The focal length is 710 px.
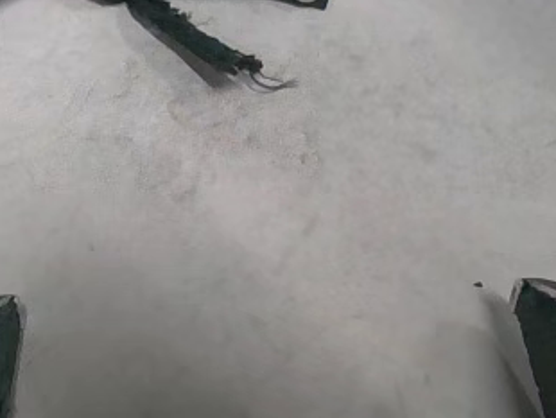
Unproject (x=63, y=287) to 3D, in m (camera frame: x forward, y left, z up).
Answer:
(0.106, 0.033, -0.012)

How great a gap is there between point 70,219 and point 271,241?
0.109 ft

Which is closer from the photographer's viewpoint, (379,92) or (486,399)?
(486,399)

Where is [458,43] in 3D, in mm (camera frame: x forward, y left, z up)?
(154, -37, 34)

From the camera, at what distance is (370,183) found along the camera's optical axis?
0.415 feet

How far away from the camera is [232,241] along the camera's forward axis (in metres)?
0.116

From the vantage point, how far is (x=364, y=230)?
120 millimetres

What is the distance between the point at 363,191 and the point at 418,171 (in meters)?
0.012

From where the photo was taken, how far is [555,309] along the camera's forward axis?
87 millimetres

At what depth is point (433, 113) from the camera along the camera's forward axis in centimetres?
13.9

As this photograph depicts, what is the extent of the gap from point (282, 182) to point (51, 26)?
0.201ft

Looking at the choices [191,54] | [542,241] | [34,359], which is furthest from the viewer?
[191,54]

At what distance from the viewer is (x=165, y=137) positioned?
12.9 cm

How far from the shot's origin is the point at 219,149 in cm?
12.8

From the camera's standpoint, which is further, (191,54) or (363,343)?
(191,54)

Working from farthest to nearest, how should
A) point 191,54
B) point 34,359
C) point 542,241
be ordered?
point 191,54, point 542,241, point 34,359

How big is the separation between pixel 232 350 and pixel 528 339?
4.3 centimetres

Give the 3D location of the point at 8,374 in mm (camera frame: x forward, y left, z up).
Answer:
(92, 37, -23)

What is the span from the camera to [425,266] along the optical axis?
116mm

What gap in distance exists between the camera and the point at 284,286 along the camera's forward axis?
111 mm

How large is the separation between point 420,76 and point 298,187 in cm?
3.9

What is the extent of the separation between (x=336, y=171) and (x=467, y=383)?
44 millimetres

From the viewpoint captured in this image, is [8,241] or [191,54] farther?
[191,54]
